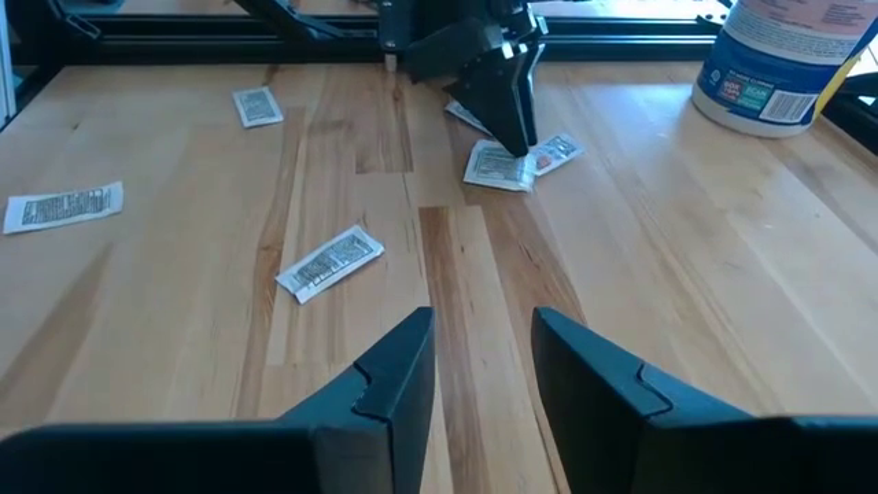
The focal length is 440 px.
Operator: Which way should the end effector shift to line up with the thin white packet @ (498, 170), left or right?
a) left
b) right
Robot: b
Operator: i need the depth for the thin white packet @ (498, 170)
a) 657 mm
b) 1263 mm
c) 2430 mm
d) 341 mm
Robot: d
